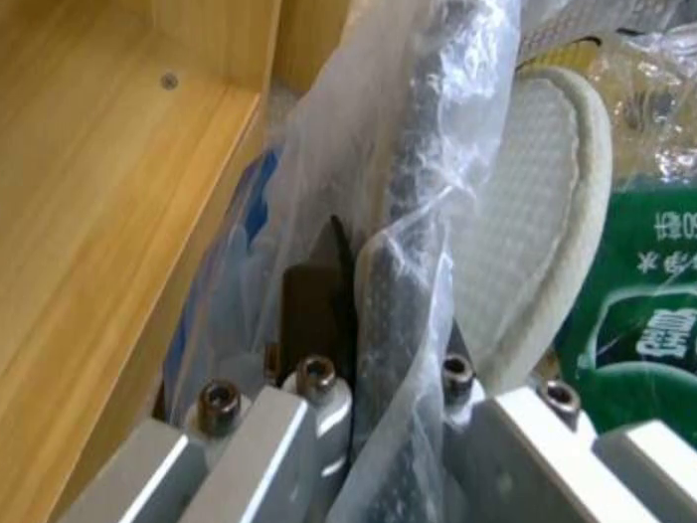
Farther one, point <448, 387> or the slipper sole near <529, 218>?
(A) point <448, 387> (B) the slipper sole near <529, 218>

(B) the slipper sole near <529, 218>

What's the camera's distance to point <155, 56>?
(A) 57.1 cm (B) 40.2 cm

(B) 40.2 cm

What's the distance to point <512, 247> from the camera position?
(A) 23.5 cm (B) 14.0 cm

(B) 14.0 cm

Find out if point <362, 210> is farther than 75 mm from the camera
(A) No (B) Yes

(B) Yes

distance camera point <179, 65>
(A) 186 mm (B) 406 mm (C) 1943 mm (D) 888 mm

(B) 406 mm

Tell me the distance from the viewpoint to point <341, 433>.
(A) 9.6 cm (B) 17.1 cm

(A) 9.6 cm

